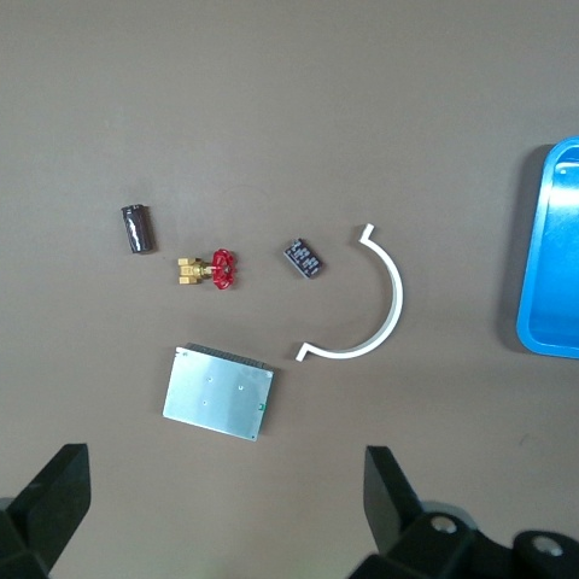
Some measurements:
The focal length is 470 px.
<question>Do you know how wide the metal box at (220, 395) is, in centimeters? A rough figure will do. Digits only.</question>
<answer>13</answer>
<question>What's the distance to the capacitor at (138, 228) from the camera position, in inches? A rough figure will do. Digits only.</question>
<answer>24</answer>
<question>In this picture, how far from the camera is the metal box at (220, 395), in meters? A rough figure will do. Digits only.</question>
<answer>0.61</answer>
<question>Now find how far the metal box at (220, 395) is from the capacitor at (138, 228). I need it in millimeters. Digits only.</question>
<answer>243</answer>
